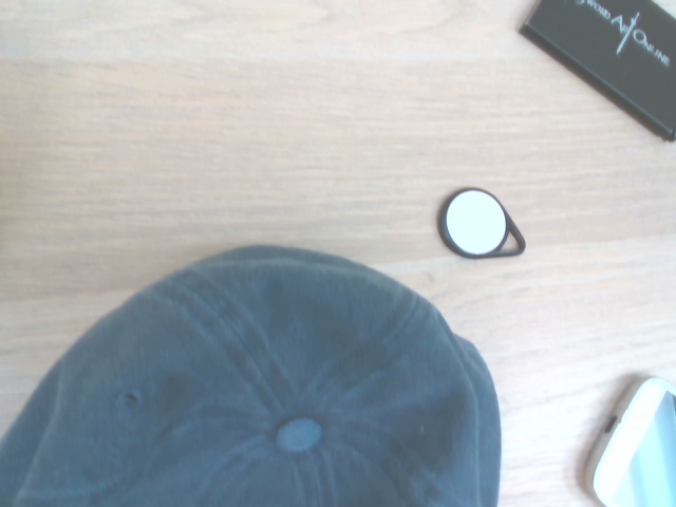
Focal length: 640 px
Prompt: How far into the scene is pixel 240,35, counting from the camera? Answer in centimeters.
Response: From where the picture was taken, pixel 240,35 is about 28.8 centimeters away.

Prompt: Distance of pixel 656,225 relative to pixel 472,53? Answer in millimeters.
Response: The real-world distance between pixel 472,53 and pixel 656,225 is approximately 127 millimeters.

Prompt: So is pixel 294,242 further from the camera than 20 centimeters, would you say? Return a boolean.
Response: True

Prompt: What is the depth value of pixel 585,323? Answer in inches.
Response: From where the picture was taken, pixel 585,323 is about 12.2 inches away.

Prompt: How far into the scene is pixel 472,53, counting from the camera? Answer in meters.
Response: Pixel 472,53 sits 0.315 meters from the camera.

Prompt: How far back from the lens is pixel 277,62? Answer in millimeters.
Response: From the lens, pixel 277,62 is about 290 millimeters away.

